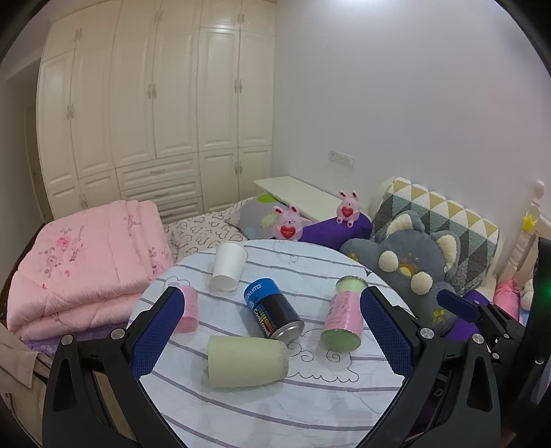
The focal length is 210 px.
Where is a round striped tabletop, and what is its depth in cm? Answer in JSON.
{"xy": [276, 406], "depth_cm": 21.2}
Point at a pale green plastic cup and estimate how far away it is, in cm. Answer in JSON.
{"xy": [247, 361], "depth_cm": 22.5}
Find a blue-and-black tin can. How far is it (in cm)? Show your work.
Location: (273, 310)
Endpoints: (256, 322), (288, 300)
Size in pixels = √((288 − 256)² + (322 − 300)²) = 39 px
Physical size ≈ 6.2 cm
Depth = focal length × physical size ÷ size in pixels = 210 × 6.2 ÷ 39 = 33.4 cm
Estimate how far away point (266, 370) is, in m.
0.226
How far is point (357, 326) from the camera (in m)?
0.275
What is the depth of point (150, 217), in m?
1.165
